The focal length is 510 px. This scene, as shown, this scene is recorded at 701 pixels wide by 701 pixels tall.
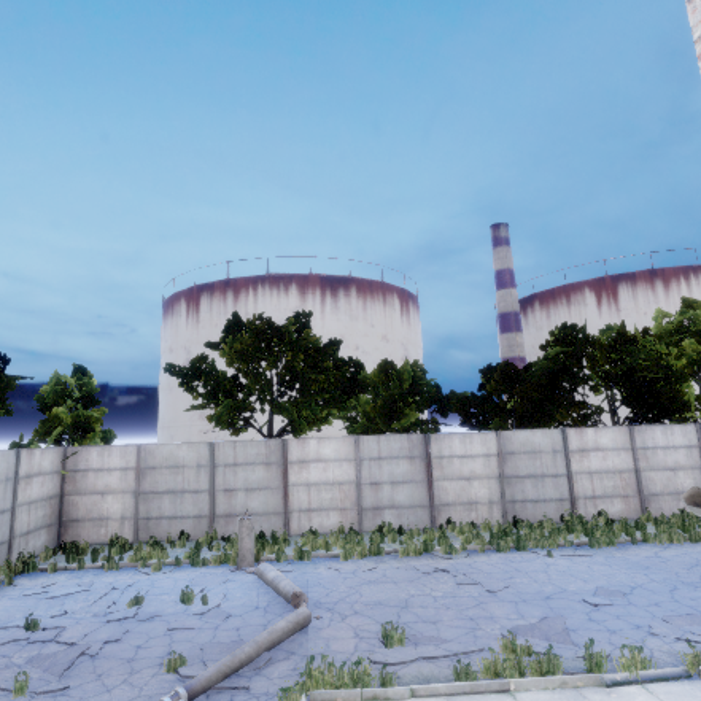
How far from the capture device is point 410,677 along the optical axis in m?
8.50

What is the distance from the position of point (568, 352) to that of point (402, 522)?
41.7 feet

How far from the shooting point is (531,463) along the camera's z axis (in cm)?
2151

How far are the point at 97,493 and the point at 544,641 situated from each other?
54.9ft

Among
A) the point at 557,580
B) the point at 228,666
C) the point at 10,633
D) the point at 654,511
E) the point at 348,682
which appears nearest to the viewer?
the point at 348,682

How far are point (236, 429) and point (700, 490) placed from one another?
20.3 m

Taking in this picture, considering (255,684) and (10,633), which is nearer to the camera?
(255,684)

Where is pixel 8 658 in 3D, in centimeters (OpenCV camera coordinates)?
(-639, 572, 951)

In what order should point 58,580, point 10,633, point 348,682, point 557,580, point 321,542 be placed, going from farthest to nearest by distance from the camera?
point 321,542 → point 58,580 → point 557,580 → point 10,633 → point 348,682

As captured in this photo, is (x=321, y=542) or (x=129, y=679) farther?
(x=321, y=542)

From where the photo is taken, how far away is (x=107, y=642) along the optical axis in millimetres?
10154

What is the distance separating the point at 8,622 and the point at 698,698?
13.2 meters

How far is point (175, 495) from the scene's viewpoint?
19956 millimetres

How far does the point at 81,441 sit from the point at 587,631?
19.3 m

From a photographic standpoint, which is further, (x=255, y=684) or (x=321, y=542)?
(x=321, y=542)

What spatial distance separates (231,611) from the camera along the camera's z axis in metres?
11.8

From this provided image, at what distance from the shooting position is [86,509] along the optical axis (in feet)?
64.4

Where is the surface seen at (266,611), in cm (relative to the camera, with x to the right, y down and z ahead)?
(-195, 588, 1177)

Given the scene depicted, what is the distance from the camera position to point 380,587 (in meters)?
13.4

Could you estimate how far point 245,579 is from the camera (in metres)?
14.4

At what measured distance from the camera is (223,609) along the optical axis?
470 inches

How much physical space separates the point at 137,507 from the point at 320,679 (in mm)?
14157

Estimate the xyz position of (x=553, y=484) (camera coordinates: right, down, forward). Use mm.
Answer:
(8238, 5403, 21463)
